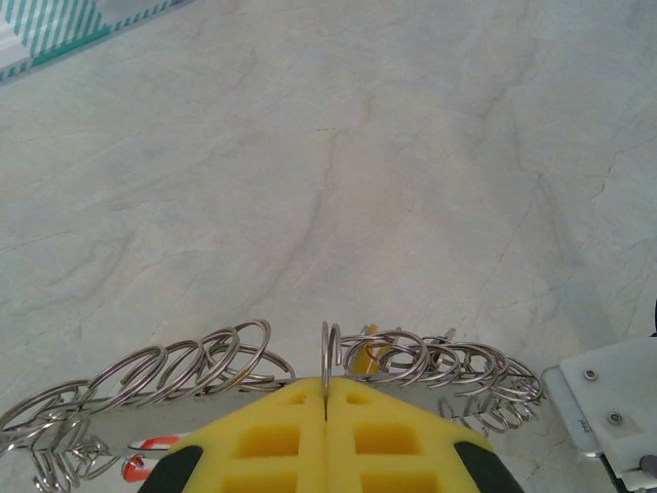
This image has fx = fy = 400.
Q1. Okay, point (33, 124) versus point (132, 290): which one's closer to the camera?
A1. Point (132, 290)

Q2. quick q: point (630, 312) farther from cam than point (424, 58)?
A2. No

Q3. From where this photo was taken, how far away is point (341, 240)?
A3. 32.1 cm

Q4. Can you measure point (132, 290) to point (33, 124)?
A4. 21.4 cm

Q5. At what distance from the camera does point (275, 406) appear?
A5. 7.6 cm

